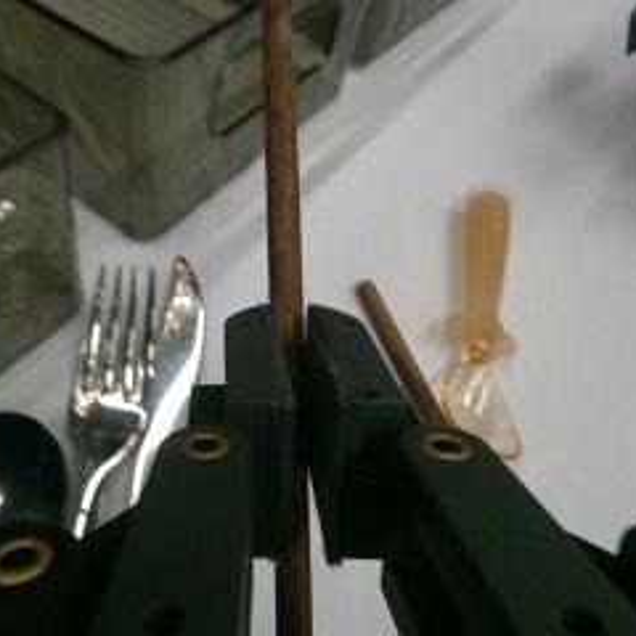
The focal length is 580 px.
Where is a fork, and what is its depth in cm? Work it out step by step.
Pixel: (107, 412)
Endpoints: (72, 399), (141, 403)
Span in pixels = sqrt((141 - 72)^2 + (403 - 399)^2) = 69 px
True span ≈ 2.2 cm
Distance from the camera = focal length * true span / span in pixels = 580 * 2.2 / 69 = 18.5 cm
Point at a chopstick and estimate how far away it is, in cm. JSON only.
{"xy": [385, 324], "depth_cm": 21.5}
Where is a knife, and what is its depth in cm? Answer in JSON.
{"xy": [178, 343], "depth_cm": 19.9}
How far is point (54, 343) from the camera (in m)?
0.19
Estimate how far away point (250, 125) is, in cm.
23.0
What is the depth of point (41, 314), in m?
0.18
